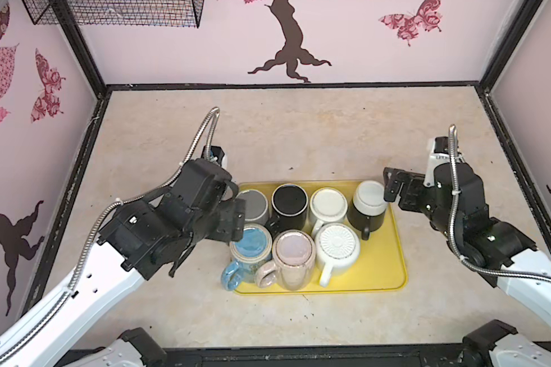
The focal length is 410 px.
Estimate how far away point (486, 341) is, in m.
0.657
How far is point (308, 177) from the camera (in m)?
1.022
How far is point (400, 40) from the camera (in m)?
1.185
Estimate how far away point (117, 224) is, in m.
0.483
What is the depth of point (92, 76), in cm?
118.8
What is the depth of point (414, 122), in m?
1.162
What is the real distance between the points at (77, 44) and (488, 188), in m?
1.145
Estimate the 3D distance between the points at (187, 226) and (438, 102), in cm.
91.9
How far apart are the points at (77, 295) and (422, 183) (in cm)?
55.7
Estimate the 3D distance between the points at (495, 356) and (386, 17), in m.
0.822
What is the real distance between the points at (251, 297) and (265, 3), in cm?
71.9
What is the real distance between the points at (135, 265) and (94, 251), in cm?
5.3
